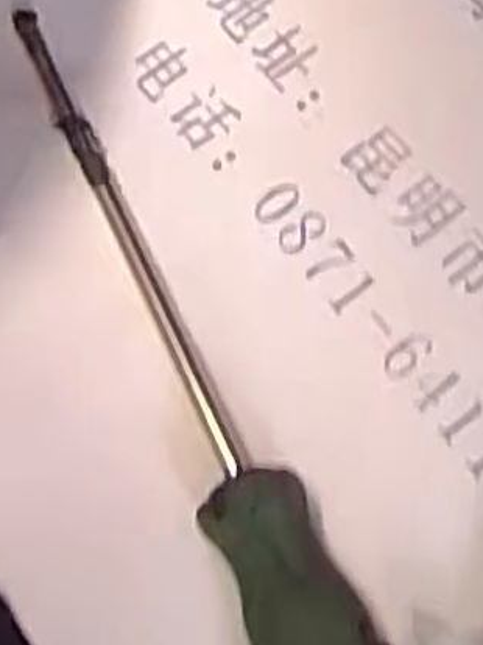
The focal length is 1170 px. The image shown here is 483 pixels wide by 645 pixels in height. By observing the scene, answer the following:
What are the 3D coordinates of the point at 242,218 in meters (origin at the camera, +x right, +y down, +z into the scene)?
(0.000, -0.028, 0.311)

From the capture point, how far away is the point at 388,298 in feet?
0.987

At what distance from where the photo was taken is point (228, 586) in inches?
10.46

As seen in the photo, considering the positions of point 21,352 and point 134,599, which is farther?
point 21,352

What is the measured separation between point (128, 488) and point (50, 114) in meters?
0.108

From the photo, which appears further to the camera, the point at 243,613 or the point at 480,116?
the point at 480,116

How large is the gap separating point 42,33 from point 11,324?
0.089 metres

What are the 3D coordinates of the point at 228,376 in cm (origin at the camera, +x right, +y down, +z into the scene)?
(-0.3, 1.4, 29.5)

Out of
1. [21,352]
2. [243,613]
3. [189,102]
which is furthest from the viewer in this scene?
[189,102]

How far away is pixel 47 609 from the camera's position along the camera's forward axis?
264 mm

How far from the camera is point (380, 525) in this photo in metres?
0.280

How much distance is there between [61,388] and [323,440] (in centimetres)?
6.6

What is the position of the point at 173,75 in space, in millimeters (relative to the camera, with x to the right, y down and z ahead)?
(-19, -69, 327)

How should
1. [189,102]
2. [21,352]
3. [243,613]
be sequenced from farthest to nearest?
[189,102]
[21,352]
[243,613]

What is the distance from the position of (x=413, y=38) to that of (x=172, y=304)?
0.330ft

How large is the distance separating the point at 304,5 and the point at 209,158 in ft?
0.175

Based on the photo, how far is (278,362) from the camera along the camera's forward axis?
29.6 centimetres

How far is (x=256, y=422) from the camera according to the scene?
0.951 feet

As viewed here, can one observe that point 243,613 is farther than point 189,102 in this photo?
No

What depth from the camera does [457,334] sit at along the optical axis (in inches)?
11.60

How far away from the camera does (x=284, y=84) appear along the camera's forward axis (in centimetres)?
32.3

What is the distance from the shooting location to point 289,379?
0.967 feet

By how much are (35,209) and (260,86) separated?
0.071m
